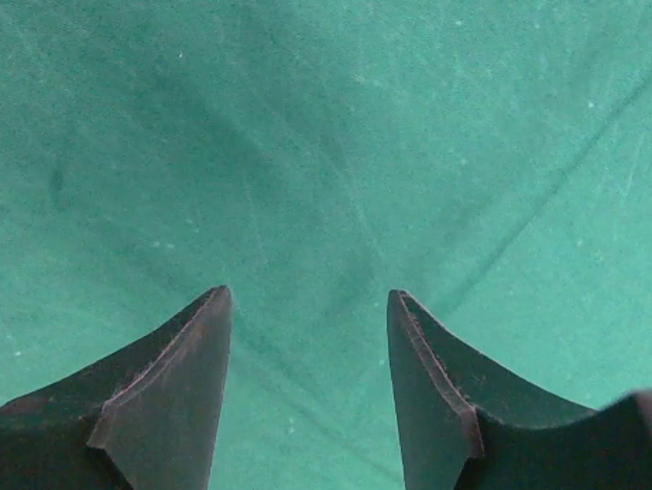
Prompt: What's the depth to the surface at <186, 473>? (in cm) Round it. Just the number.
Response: 11

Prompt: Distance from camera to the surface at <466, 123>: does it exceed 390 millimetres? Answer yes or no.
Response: No.

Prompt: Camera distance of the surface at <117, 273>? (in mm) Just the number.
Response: 187

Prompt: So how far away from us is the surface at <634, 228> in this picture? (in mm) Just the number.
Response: 228

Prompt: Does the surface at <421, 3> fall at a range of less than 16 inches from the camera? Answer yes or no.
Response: Yes.

